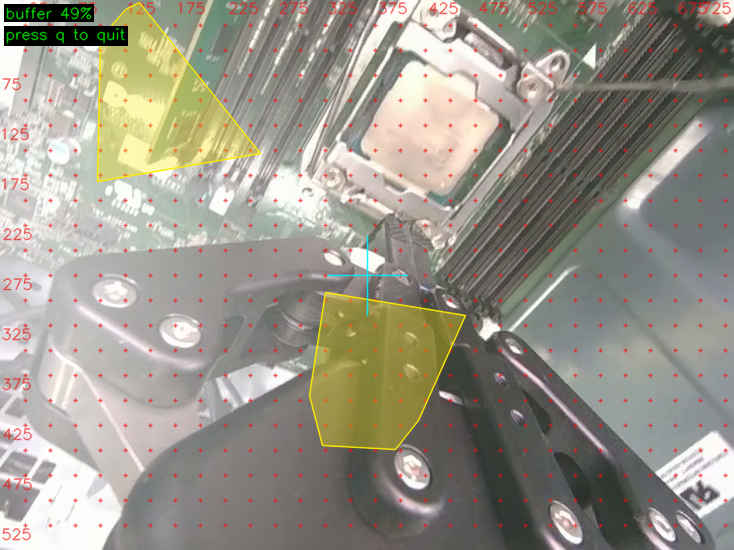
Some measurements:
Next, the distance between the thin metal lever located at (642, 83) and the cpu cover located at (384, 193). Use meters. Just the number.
0.107
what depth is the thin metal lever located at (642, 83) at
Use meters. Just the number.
0.172
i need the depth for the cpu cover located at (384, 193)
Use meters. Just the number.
0.189
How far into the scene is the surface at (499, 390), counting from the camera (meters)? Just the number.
0.090
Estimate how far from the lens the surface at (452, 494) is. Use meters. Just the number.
0.069
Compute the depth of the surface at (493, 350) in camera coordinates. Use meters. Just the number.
0.117
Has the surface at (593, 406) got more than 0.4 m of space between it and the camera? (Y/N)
N
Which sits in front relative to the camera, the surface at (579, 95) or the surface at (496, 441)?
surface at (496, 441)
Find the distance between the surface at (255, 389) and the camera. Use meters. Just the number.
0.266
